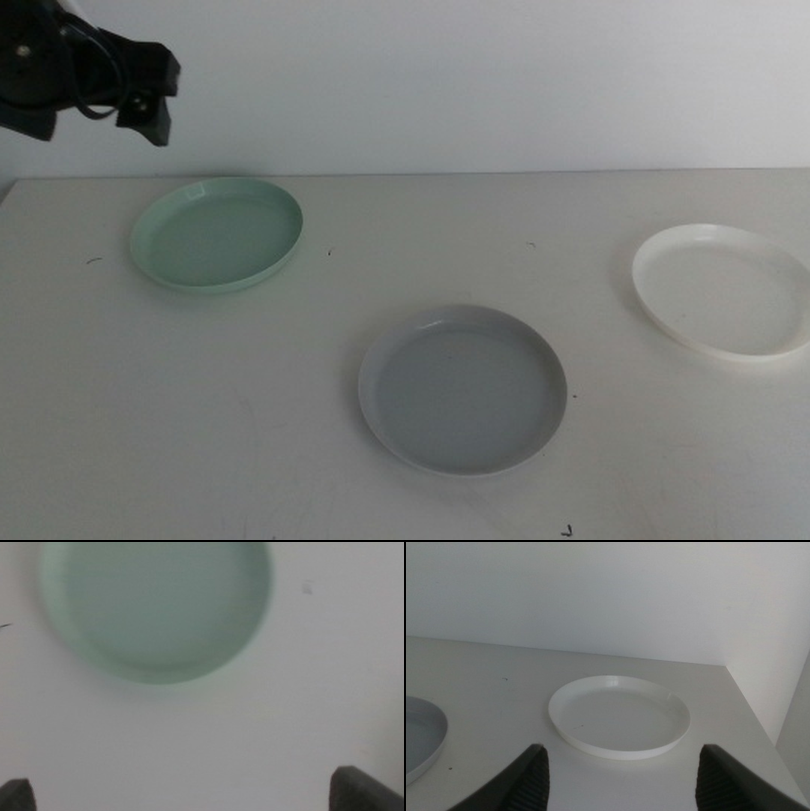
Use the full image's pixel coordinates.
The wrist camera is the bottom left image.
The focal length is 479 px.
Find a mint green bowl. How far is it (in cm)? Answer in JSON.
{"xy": [157, 583], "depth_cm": 40.5}
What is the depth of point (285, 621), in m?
0.396
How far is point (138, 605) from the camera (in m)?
0.402
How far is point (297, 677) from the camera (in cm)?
38.5
